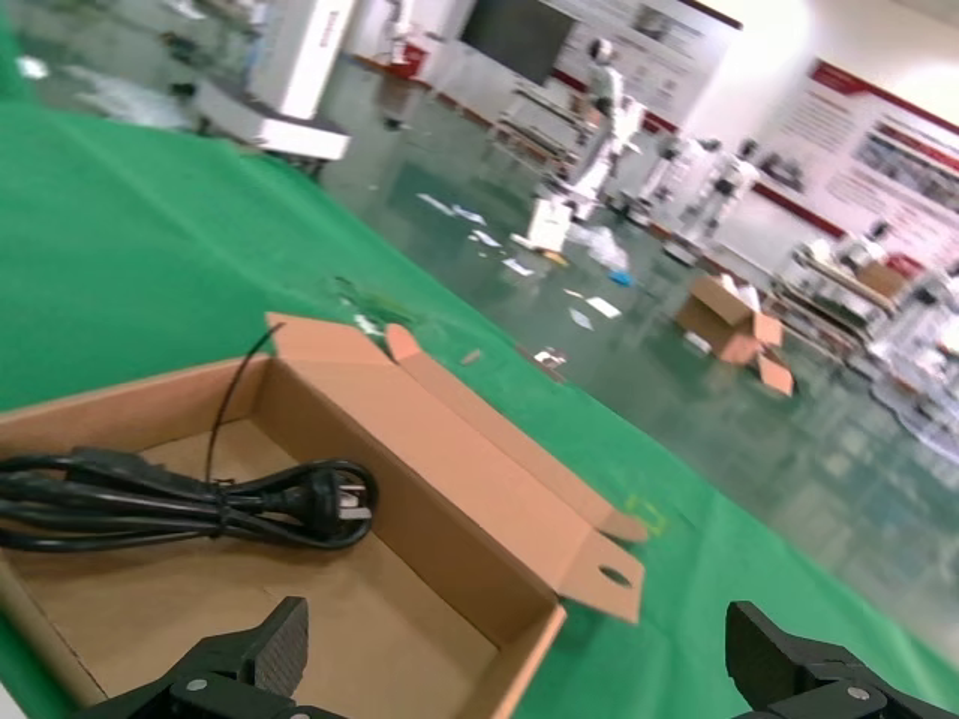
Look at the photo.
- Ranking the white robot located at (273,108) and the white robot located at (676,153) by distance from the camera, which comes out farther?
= white robot located at (676,153)
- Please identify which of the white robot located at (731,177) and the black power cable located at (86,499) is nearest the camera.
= black power cable
